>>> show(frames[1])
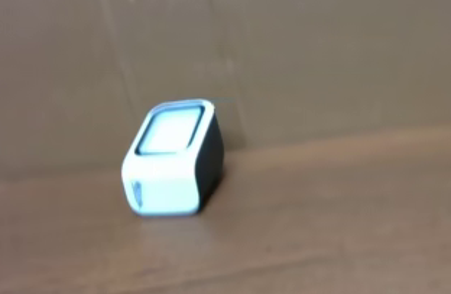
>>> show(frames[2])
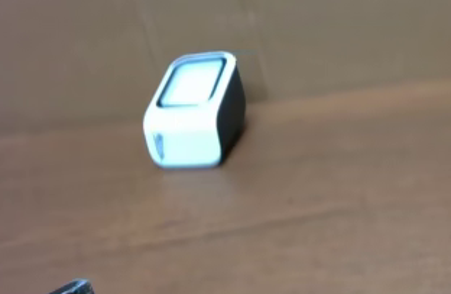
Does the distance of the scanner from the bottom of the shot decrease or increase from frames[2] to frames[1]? decrease
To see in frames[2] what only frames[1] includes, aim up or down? up
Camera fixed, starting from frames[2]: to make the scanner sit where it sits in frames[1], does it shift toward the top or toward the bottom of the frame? toward the bottom
